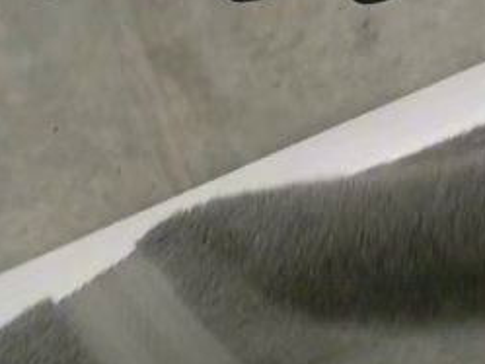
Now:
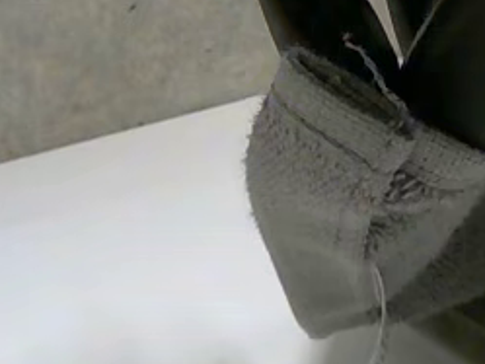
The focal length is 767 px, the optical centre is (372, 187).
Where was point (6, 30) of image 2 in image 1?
out of view
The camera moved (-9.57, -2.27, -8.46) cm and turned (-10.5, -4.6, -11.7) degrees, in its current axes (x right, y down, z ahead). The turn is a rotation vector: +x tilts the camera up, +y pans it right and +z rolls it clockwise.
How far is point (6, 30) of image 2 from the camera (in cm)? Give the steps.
Same point in image 1: out of view, so can't triangulate
Estimated depth ≈ 60.2 cm
